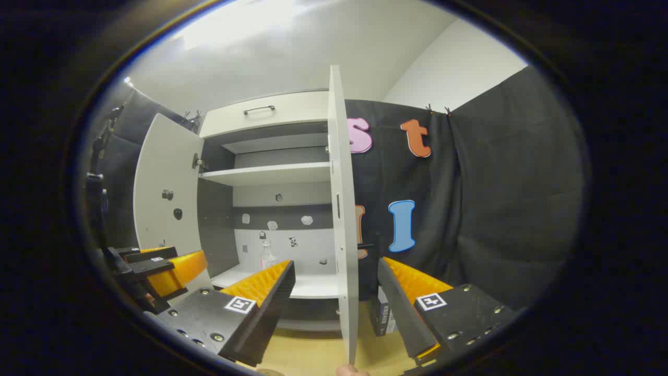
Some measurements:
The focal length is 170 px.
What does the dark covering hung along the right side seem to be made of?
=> It seems to be made of black fabric.
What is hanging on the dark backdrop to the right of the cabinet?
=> Large colourful letters
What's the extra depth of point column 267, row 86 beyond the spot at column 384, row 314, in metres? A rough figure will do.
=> Looks like 1.08 m.
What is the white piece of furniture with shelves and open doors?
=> A cabinet
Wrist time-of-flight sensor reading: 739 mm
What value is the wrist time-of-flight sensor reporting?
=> 739 mm
